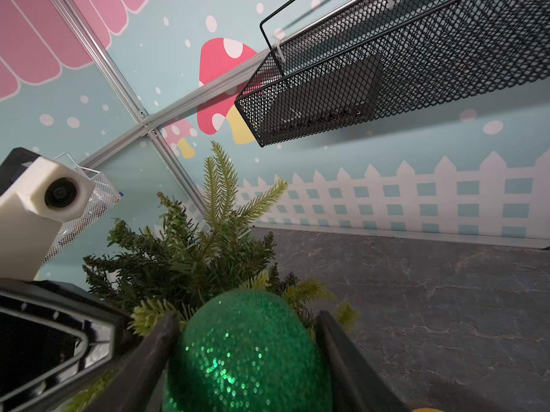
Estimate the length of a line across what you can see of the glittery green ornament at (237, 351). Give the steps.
Actual span ≈ 4.7 cm
Endpoints: (174, 351), (318, 351)
Span in pixels = 318 − 174 = 144 px
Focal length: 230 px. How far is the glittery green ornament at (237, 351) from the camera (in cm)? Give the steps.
Distance = focal length × actual span ÷ span in pixels = 230 × 4.7 ÷ 144 = 7.5 cm
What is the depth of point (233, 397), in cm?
6.5
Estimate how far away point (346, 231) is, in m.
0.61
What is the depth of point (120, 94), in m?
0.72
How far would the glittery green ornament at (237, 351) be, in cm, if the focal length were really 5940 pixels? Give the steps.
Distance = focal length × actual span ÷ span in pixels = 5940 × 4.7 ÷ 144 = 193.9 cm
